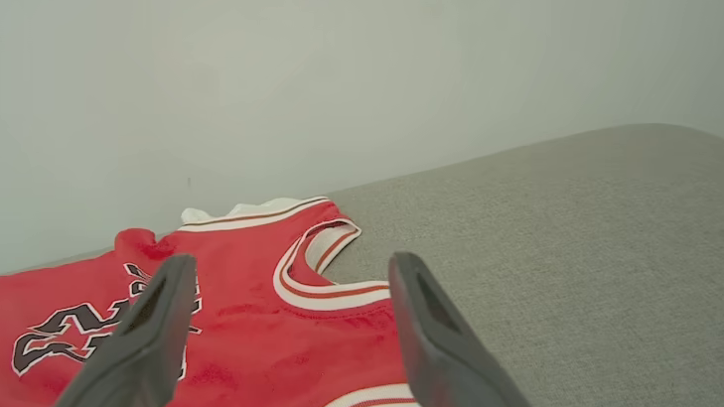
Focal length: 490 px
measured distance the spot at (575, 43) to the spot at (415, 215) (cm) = 38.5
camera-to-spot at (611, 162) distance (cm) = 44.5
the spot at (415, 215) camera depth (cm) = 41.1
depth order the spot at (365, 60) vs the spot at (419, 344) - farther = spot at (365, 60)
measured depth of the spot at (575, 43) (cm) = 64.4
